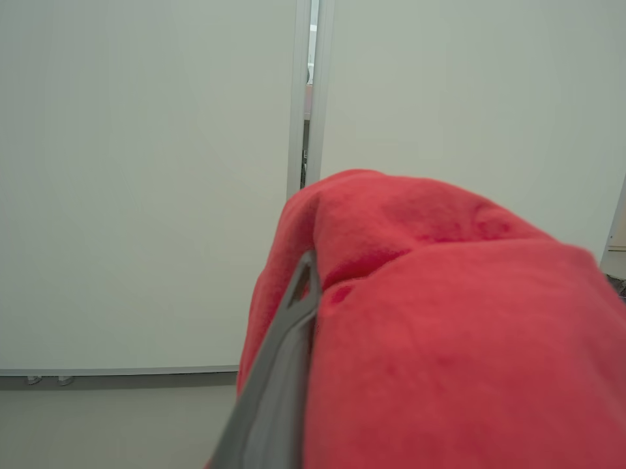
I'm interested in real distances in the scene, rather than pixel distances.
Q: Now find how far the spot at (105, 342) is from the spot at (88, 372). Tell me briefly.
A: That's roughly 10.2 cm.
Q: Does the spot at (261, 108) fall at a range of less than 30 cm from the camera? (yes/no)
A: No
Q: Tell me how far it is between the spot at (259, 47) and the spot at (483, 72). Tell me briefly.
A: ~56.2 cm
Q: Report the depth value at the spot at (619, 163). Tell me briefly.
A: The camera is 93.0 cm from the spot at (619, 163).
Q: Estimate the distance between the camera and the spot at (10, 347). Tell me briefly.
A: Close to 77.1 cm.
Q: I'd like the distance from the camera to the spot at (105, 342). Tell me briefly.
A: The spot at (105, 342) sits about 80.8 cm away.
